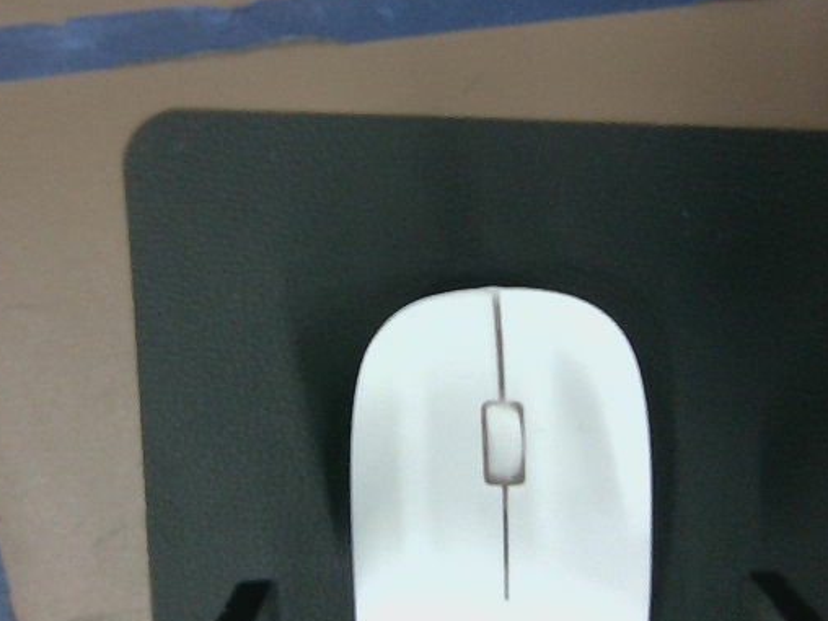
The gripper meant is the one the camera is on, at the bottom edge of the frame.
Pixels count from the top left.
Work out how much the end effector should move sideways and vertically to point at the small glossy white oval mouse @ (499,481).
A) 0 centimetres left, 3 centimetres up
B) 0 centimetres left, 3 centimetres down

A) 0 centimetres left, 3 centimetres up

